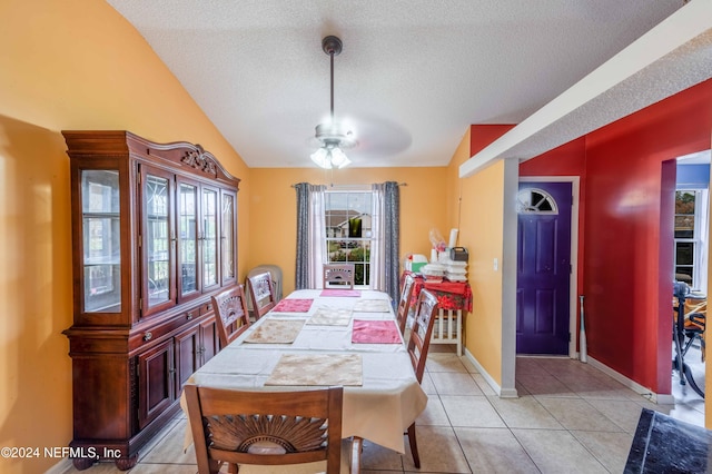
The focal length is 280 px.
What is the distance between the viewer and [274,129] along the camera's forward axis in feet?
11.4

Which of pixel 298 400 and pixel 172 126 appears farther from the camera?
pixel 172 126

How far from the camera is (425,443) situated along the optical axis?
6.46ft

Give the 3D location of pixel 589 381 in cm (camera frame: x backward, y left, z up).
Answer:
(-282, -234, -145)

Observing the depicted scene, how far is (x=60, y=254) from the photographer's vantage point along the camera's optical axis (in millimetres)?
1738

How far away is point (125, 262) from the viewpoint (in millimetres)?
1778

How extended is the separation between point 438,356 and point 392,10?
11.3 feet

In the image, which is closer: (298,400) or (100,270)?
(298,400)

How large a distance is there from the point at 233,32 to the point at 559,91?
9.68 ft

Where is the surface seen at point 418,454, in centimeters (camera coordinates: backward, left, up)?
(-184, -41, -143)

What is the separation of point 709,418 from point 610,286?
1977 mm

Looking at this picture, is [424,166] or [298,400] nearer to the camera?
[298,400]

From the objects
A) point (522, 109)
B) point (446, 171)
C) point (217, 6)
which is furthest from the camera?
point (446, 171)

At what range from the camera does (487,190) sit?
2.83m

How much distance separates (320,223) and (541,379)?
333 centimetres

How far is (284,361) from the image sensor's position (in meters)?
1.50

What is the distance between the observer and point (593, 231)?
3133mm

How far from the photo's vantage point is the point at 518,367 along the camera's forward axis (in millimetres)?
3107

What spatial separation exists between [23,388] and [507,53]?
3.97 metres

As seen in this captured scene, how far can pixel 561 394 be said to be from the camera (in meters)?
2.58

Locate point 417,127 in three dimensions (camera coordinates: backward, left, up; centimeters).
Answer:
(-336, -74, 131)

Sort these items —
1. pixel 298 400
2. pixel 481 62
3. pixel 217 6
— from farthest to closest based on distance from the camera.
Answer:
1. pixel 481 62
2. pixel 217 6
3. pixel 298 400

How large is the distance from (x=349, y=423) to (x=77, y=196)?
2.05m
